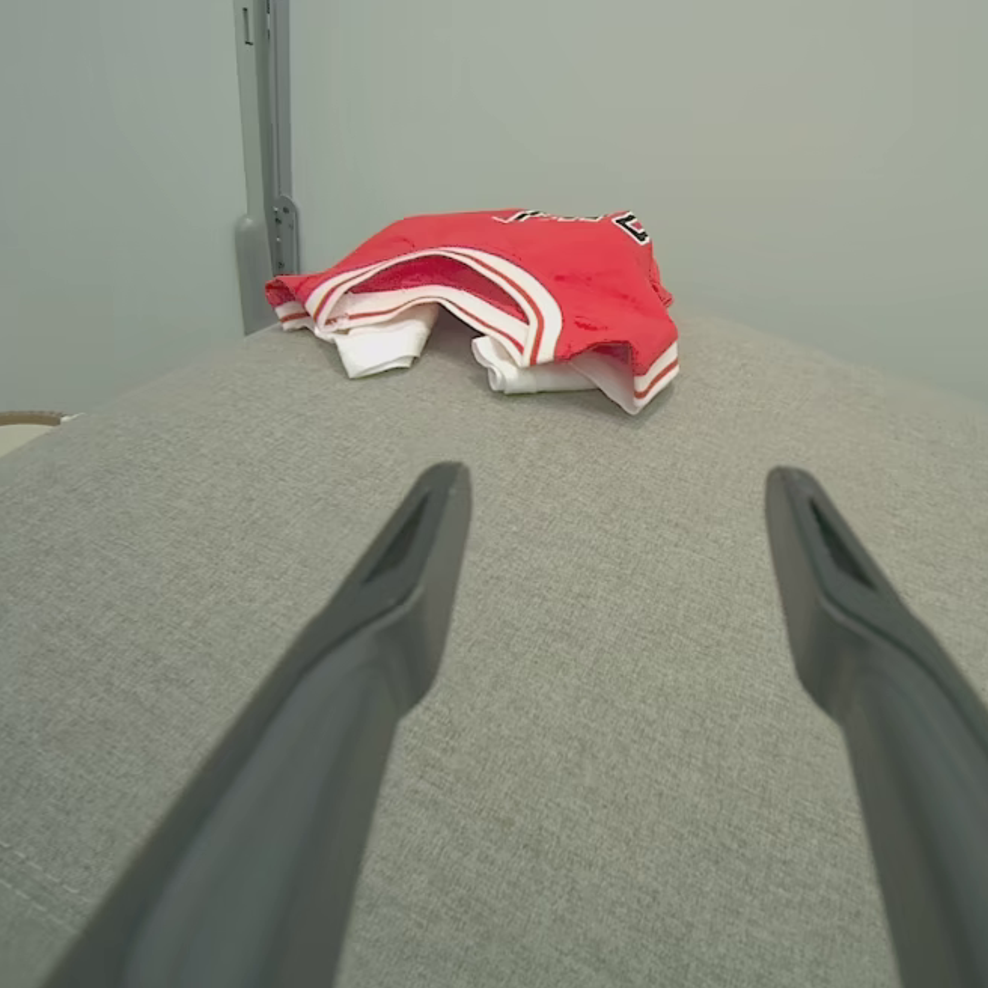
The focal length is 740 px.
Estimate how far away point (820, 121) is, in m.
0.720
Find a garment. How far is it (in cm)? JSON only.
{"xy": [539, 274], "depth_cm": 42.2}
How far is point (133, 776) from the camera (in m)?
0.206
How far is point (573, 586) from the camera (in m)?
0.278
